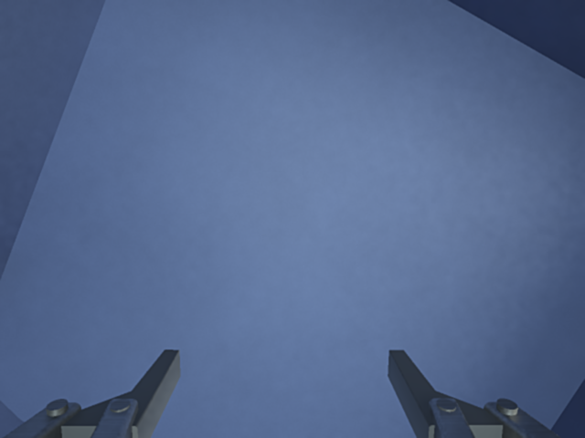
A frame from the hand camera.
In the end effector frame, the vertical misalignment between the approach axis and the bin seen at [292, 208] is 0.04 meters up.
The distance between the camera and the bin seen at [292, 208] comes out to 0.18 meters.
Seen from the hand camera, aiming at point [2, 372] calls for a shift down.
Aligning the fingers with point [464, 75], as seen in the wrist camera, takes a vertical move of 0.10 meters up.
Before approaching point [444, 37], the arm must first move 0.07 meters to the right and 0.12 meters up.
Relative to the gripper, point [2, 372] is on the left.
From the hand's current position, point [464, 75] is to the right.
